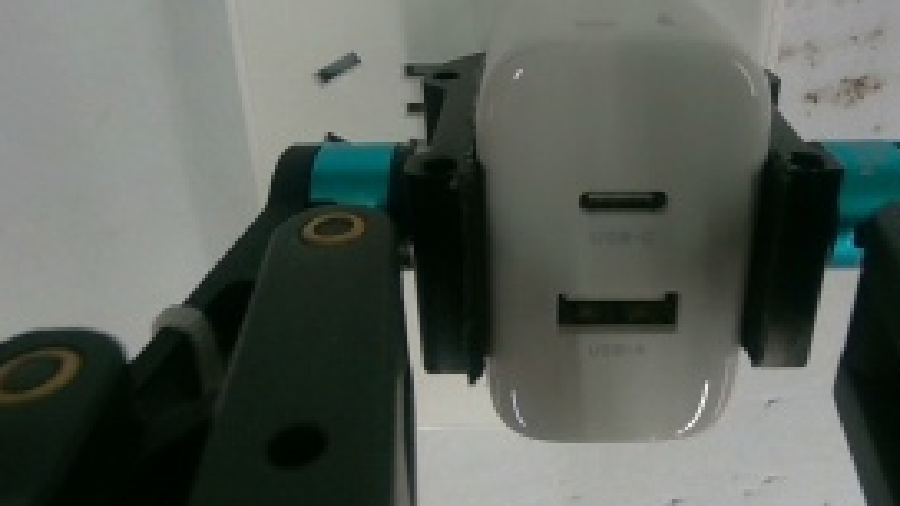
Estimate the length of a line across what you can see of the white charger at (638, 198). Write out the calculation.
Real size ~ 2.5 cm
Edges: (488, 198), (756, 198)
Apparent size = 756 - 488 = 268 px
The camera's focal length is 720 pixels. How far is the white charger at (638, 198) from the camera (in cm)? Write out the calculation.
Distance = focal length * real size / apparent size = 720 * 2.5 / 268 = 6.7 cm
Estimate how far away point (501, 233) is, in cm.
6.8
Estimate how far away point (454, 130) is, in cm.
7.7
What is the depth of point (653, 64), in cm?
6.4
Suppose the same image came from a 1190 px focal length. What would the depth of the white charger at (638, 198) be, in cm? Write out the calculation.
Distance = focal length * real size / apparent size = 1190 * 2.5 / 268 = 11.1 cm
